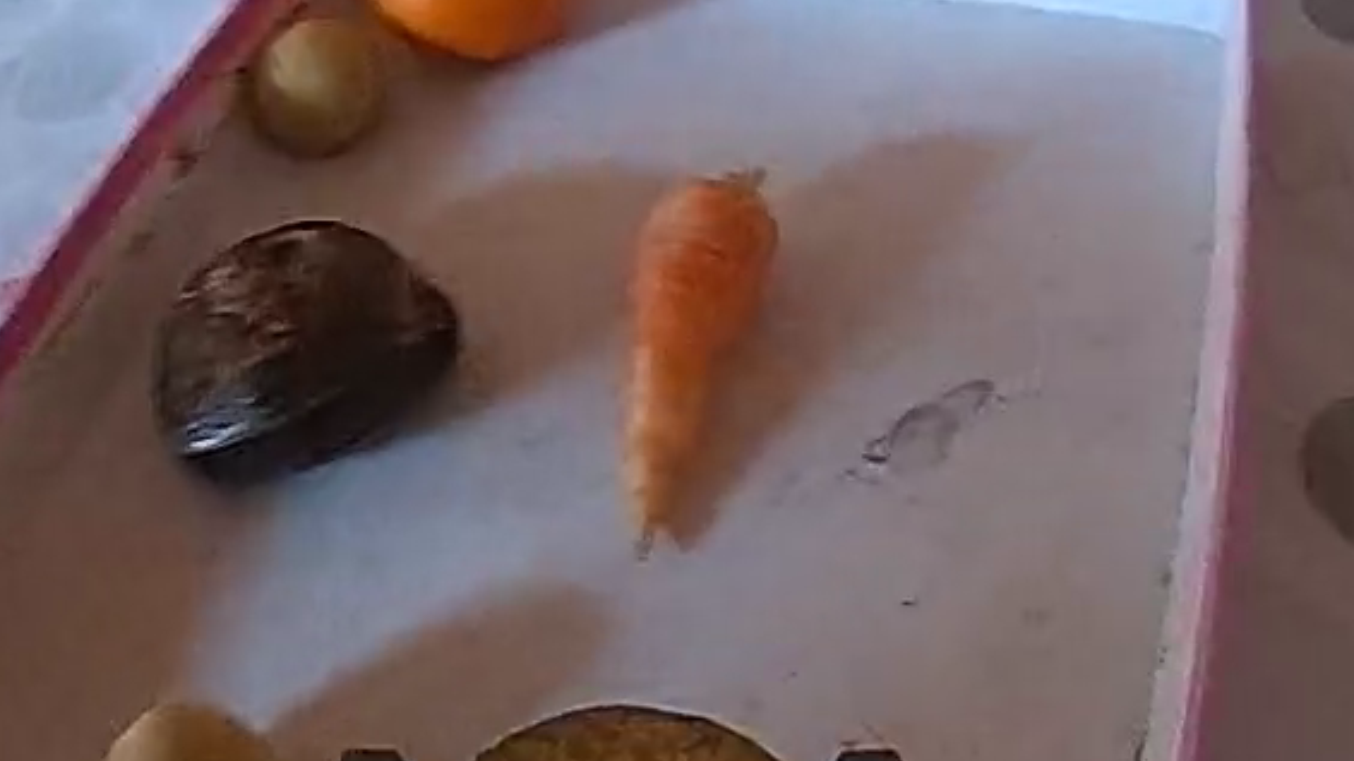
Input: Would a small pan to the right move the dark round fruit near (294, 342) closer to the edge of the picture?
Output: yes
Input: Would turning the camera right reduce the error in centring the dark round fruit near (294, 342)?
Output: no
